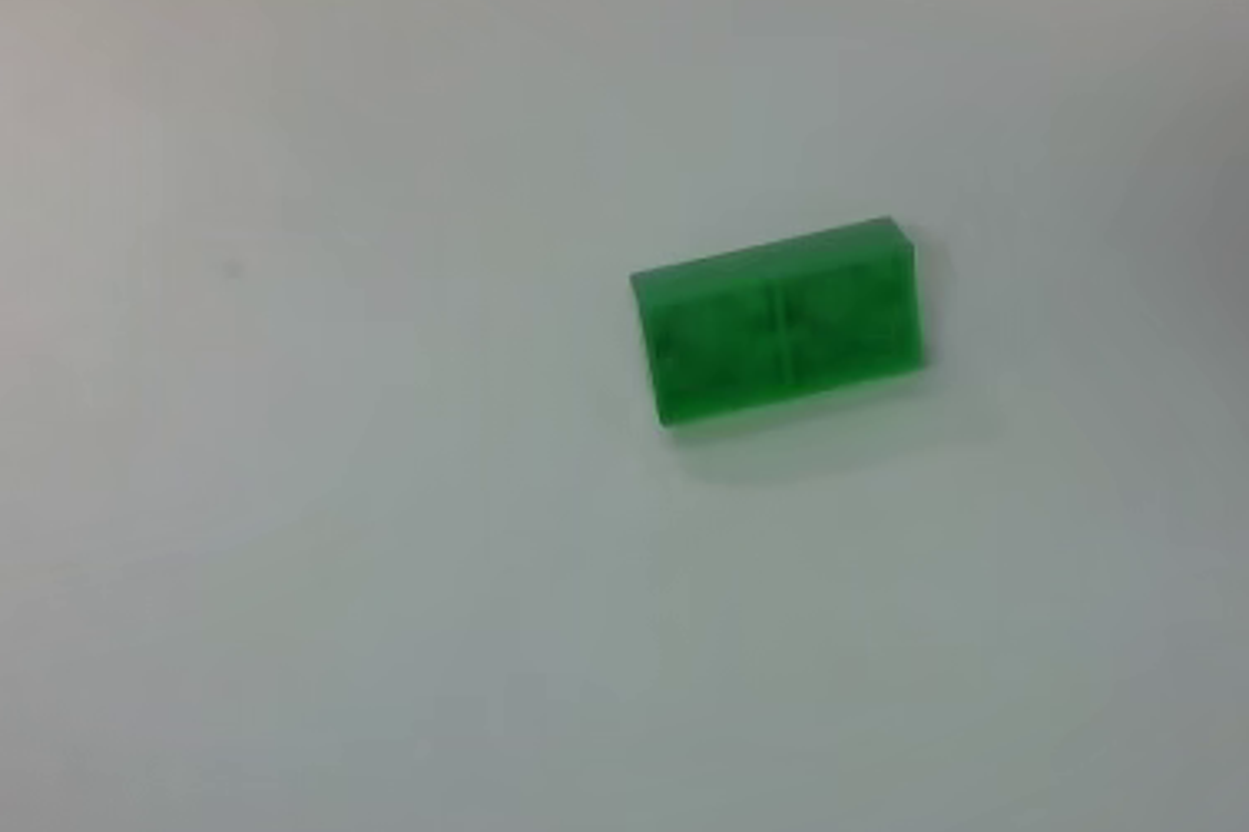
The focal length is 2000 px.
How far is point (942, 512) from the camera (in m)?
0.226
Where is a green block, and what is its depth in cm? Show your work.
Location: (806, 316)
Edge pixels: (647, 351), (915, 291)
Size in pixels = √((915 - 647)² + (351 - 291)²) = 275 px
True size ≈ 3.1 cm
Depth = focal length · true size / size in pixels = 2000 · 3.1 / 275 = 22.5 cm
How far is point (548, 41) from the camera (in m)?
0.253
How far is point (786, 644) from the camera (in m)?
0.222
